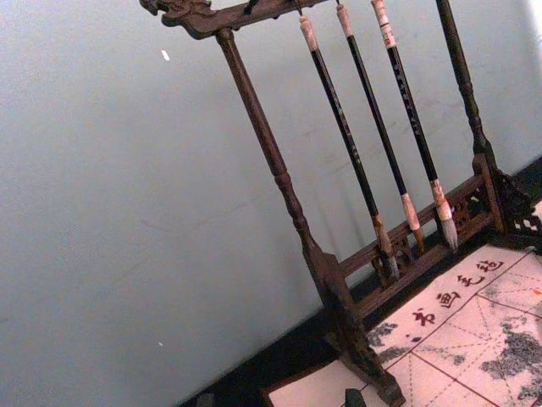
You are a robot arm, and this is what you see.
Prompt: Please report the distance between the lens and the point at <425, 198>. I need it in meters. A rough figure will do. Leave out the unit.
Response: 0.48

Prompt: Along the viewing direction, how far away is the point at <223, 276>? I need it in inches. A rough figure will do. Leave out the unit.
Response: 15

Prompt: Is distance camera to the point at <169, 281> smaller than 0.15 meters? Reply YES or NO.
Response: NO

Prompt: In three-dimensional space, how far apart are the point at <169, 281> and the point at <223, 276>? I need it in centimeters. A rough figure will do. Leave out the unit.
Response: 6

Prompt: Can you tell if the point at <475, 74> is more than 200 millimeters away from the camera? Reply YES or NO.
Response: YES

